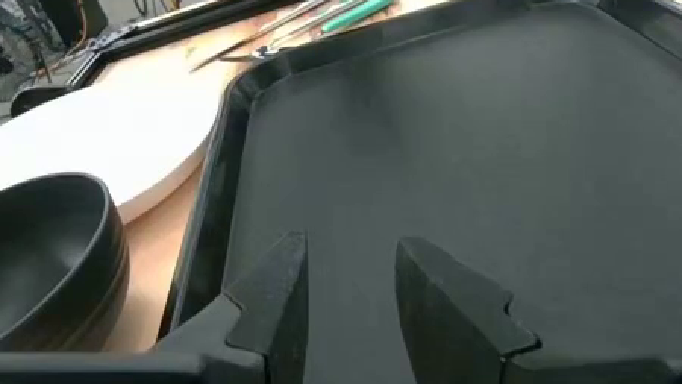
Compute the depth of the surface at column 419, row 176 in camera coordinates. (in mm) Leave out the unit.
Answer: 283
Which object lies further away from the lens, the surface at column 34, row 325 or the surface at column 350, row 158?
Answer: surface at column 350, row 158
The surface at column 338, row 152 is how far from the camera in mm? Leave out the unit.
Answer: 320
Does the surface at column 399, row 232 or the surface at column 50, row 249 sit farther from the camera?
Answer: surface at column 50, row 249
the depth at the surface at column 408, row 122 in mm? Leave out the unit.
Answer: 322
